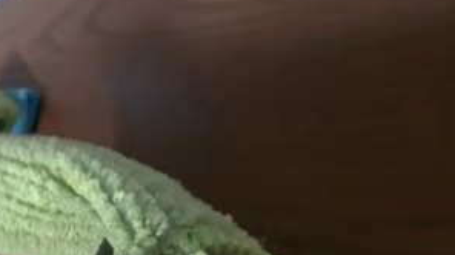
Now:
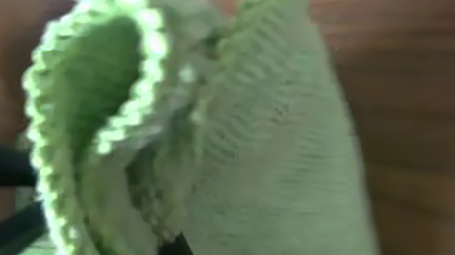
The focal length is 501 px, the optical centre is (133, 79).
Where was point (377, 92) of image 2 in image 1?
[328, 205]
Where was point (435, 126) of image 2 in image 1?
[364, 228]
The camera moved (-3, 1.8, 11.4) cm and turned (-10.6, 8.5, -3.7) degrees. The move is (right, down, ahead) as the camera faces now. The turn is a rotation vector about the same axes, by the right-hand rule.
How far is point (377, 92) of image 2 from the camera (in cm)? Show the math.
In image 1: (328, 205)
Lens distortion: small
Corrected for the turn = (328, 205) rotated by (10.6, -8.5, 3.7) degrees = (237, 115)
Shift in x = 237 - 377 = -140 px
Pixels from centre = 237 - 133 = 104 px
Depth = (focal length × move right - pixels from centre × move ahead) / shift = (501 × (-3) - 104 × 11.4) / (-140) = (-1503 - 1185.6) / (-140) = -2688.6 / (-140) = 19.2 cm
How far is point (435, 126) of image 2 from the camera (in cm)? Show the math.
In image 1: (364, 228)
Lens distortion: small
Corrected for the turn = (364, 228) rotated by (10.6, -8.5, 3.7) degrees = (266, 137)
Shift in x = 266 - 435 = -169 px
Pixels from centre = 266 - 133 = 133 px
Depth = (focal length × move right - pixels from centre × move ahead) / shift = (501 × (-3) - 133 × 11.4) / (-169) = (-1503 - 1516.2) / (-169) = -3019.2 / (-169) = 17.9 cm
